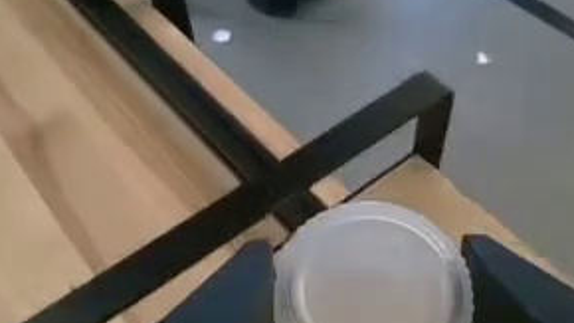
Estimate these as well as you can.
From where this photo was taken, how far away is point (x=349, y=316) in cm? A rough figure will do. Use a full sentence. The camera is separated from point (x=349, y=316) by 10 centimetres.
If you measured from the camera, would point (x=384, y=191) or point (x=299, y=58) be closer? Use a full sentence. Between point (x=299, y=58) and point (x=384, y=191), the nearer to the camera turns out to be point (x=384, y=191).
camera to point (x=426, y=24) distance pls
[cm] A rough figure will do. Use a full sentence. The depth at point (x=426, y=24) is 178 centimetres.
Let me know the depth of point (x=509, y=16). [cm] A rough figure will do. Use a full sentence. The depth at point (x=509, y=16) is 178 centimetres.
